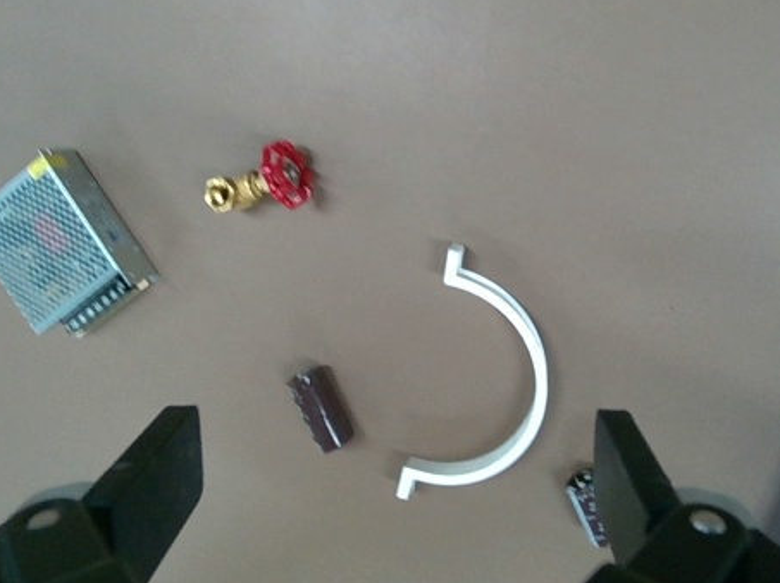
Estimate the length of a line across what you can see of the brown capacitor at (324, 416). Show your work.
Physical size: about 6.4 cm
Edges: (306, 370), (338, 448)
Apparent size = sqrt((338 - 306)^2 + (448 - 370)^2) = 84 px
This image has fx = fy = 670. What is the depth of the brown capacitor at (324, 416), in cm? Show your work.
Distance from the camera = focal length * physical size / apparent size = 670 * 6.4 / 84 = 51.0 cm
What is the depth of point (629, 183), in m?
0.475
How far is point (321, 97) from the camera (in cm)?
51.2
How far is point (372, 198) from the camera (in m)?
0.512
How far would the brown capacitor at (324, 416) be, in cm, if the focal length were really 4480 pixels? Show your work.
Distance from the camera = focal length * physical size / apparent size = 4480 * 6.4 / 84 = 341.3 cm
